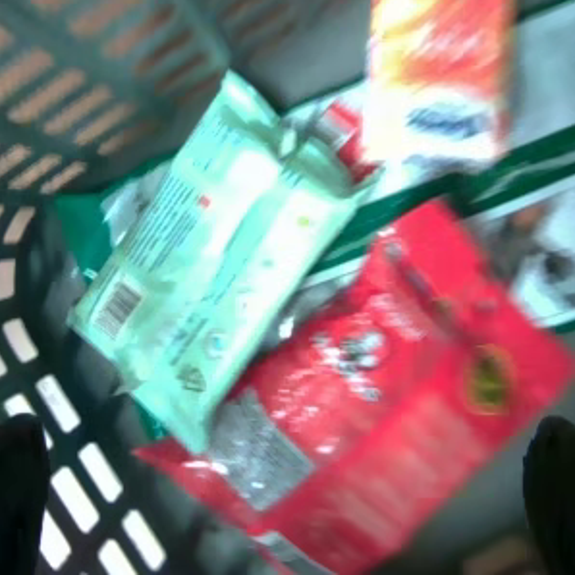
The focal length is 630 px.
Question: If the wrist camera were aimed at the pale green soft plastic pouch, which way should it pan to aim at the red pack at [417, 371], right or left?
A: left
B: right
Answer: B

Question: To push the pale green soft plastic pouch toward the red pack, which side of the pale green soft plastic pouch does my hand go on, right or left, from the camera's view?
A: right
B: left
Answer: B

